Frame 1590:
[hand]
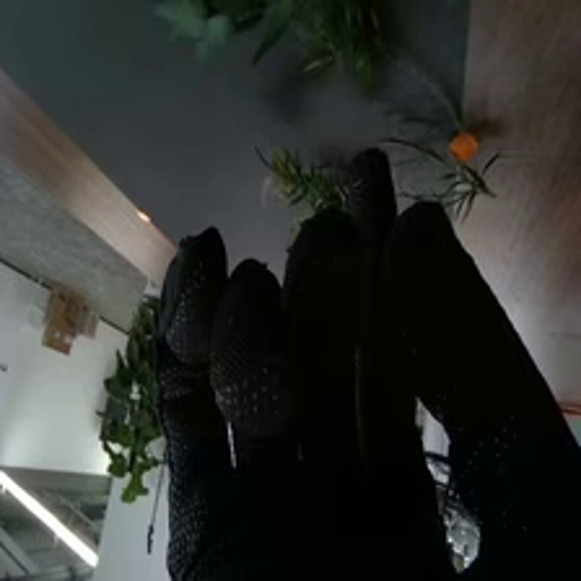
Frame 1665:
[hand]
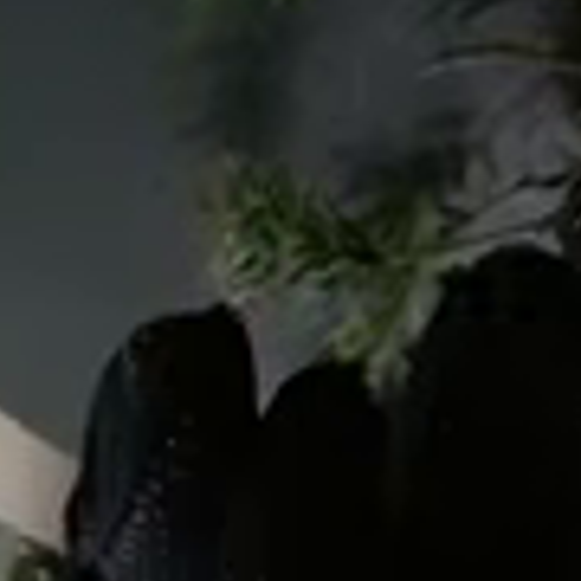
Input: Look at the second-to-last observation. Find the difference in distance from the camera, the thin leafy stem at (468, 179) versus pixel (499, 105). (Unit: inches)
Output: 1.2
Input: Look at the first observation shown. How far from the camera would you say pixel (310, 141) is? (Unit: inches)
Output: 6.8
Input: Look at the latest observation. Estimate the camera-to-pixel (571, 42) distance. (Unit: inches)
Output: 5.2
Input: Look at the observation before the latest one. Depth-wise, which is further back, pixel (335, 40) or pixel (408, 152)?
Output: pixel (408, 152)
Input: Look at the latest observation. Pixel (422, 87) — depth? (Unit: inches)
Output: 5.9
